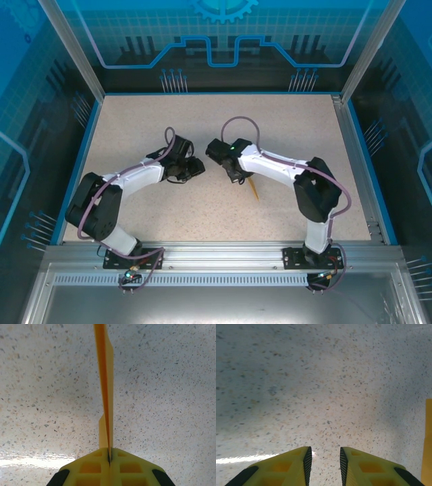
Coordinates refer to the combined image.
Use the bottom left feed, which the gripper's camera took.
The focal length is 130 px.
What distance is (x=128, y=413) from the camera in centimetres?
19.2

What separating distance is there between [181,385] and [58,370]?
0.20 metres

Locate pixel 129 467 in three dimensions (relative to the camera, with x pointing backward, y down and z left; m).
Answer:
(-0.072, 0.033, -0.011)

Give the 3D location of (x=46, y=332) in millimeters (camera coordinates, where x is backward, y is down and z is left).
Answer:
(-140, -79, 67)

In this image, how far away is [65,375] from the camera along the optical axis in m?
0.15

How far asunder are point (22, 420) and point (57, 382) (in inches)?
2.19

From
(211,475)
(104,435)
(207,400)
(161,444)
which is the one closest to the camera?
(104,435)

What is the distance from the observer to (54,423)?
15.6 centimetres

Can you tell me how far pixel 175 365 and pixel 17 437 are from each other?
24.2cm

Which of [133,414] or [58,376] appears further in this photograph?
[133,414]

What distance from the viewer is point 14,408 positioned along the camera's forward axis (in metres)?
0.14

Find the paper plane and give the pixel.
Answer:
(105, 391)

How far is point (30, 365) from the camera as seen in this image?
0.14m

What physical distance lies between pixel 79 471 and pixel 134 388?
0.15m

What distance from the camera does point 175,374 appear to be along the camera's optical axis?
21.5 centimetres

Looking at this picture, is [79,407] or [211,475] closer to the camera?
[79,407]

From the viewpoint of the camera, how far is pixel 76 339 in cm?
15.2

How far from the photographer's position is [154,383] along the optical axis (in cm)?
20.1
